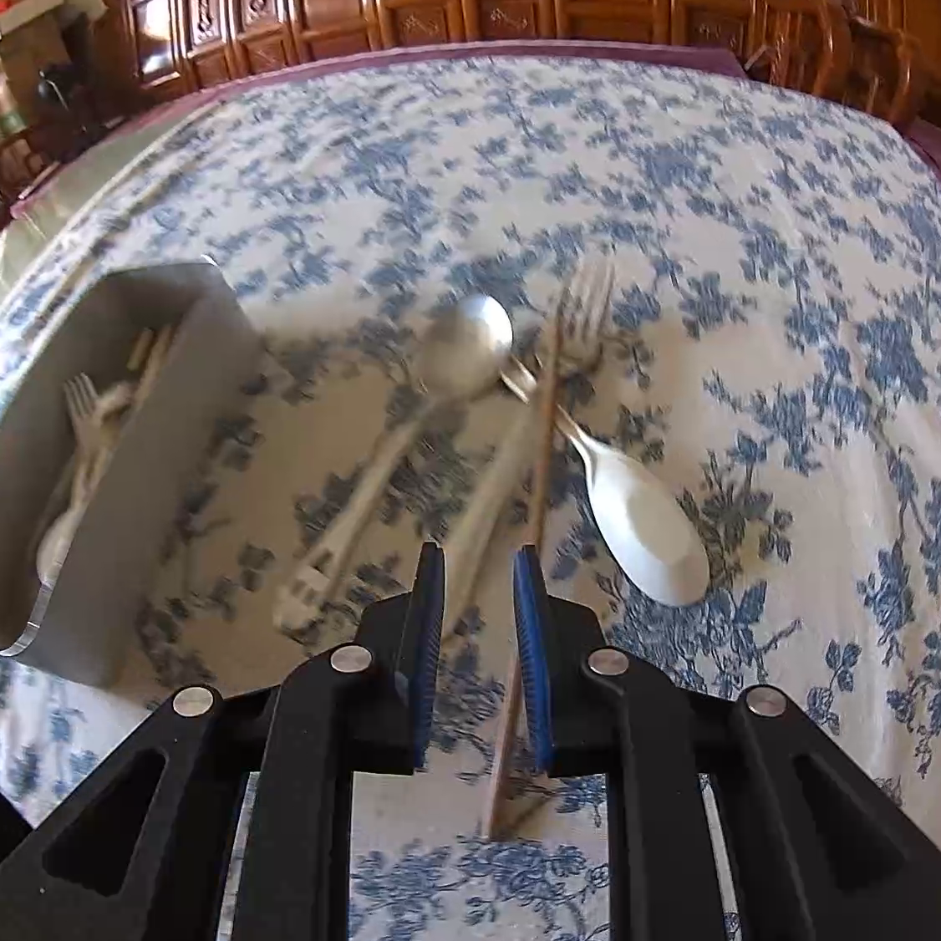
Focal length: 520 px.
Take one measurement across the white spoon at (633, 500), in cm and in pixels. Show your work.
Physical size ≈ 2.7 cm
Endpoints: (597, 523), (662, 482)
Size in pixels = √((662 − 597)² + (523 − 482)²) = 77 px
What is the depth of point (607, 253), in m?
0.270
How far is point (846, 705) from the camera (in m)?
0.131
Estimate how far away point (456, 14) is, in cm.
93.8
